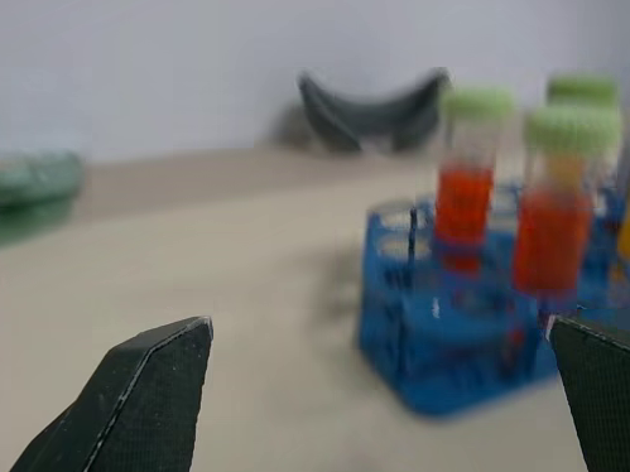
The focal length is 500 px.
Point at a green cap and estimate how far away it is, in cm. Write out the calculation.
Pixel: (557, 128)
Endpoints: (525, 126), (620, 132)
Size in the image = sqrt((620 - 525)^2 + (132 - 126)^2) = 95 px
Physical size: about 3.6 cm
Depth = focal length * physical size / size in the image = 500 * 3.6 / 95 = 18.9 cm
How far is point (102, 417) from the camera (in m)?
0.06
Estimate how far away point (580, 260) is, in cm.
22.7
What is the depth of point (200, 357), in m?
0.10
